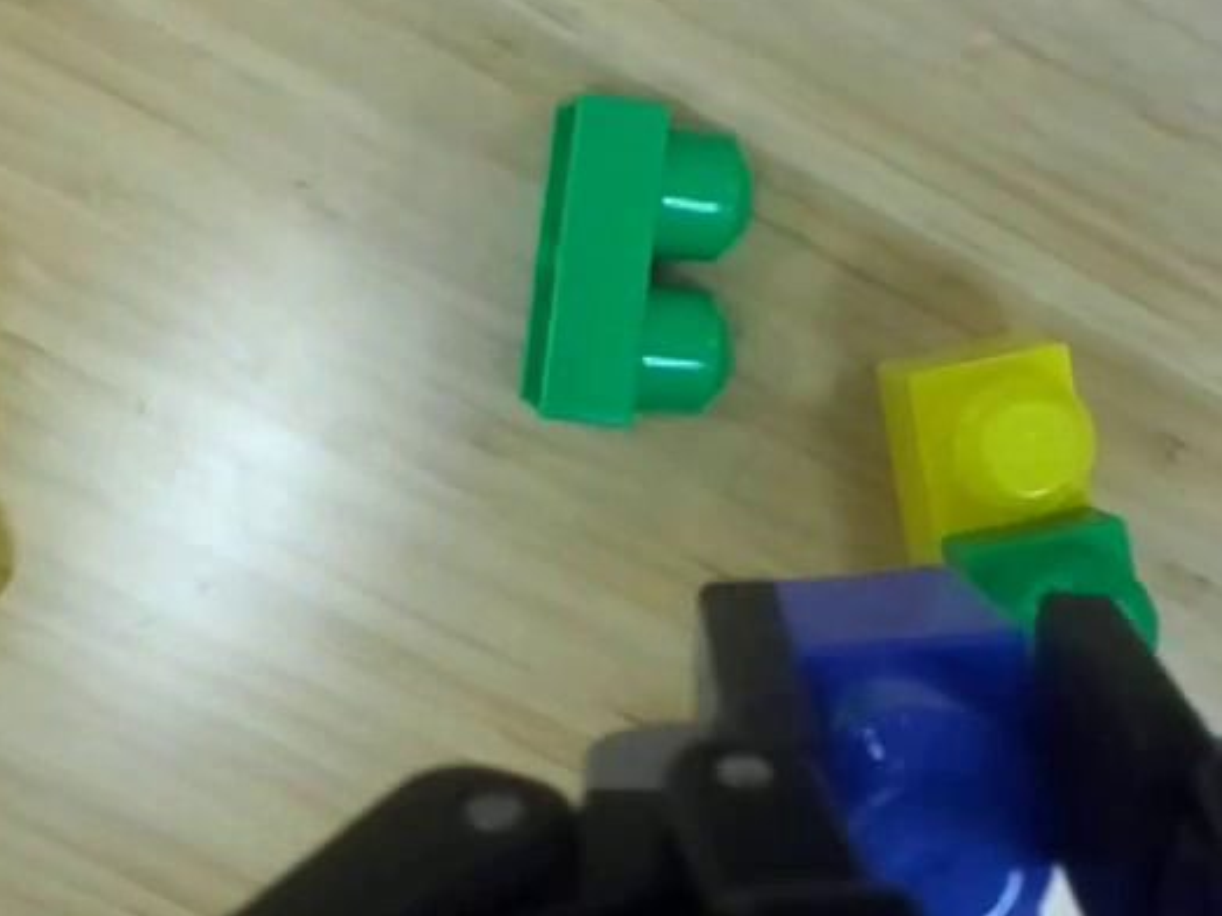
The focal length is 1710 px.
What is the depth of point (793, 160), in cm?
36.4
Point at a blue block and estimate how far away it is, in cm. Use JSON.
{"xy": [914, 709], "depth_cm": 16.0}
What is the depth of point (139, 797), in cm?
38.5
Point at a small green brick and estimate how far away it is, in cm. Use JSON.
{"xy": [599, 267], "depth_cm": 33.5}
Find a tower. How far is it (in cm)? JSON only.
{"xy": [977, 440], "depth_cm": 32.0}
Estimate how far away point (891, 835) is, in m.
0.16
